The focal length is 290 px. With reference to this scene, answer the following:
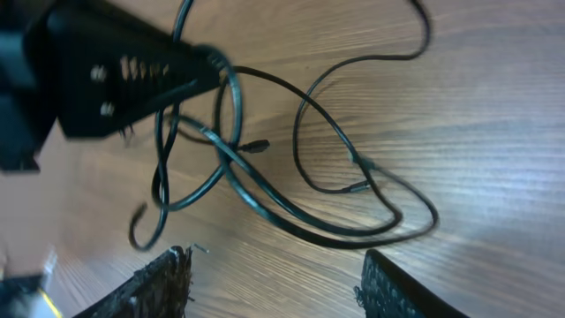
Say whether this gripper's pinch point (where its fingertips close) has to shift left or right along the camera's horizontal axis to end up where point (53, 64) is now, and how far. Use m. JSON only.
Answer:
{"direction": "left", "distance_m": 0.097}

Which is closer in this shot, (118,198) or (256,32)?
(256,32)

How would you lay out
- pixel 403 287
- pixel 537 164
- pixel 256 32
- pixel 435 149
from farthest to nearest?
pixel 256 32, pixel 435 149, pixel 537 164, pixel 403 287

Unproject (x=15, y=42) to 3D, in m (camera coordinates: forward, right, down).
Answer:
(0.105, -0.098, -0.043)

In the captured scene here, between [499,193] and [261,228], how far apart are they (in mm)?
287

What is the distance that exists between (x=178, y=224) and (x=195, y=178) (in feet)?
0.30

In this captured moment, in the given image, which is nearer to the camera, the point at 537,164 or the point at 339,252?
the point at 537,164

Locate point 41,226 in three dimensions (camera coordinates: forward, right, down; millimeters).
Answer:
(818, -687, 199)

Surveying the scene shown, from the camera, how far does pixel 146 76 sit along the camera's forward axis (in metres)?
0.16

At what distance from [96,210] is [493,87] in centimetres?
84.7

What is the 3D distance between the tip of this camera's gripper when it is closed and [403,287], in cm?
4.1

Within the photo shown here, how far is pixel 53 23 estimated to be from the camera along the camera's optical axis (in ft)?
0.38

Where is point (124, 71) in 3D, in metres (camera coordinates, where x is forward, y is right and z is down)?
(0.158, -0.086, -0.048)

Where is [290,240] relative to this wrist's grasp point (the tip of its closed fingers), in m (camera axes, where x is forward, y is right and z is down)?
(0.293, 0.014, 0.078)

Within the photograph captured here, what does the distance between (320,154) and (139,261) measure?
17.68 inches

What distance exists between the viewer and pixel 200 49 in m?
0.16

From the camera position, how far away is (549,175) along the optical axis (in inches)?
9.83

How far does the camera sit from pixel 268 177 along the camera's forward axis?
1.407 feet

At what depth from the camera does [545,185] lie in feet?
0.82

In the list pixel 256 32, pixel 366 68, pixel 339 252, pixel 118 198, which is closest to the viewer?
pixel 339 252

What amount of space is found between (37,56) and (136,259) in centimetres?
57.6

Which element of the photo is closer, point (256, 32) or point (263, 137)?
point (263, 137)

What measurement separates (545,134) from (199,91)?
0.30 meters

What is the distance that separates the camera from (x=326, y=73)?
40.4 centimetres

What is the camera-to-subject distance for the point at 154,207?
0.58 metres

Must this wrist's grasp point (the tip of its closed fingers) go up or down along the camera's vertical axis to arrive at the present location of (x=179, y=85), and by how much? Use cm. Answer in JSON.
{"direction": "up", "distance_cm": 7.7}

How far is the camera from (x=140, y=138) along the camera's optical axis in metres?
0.67
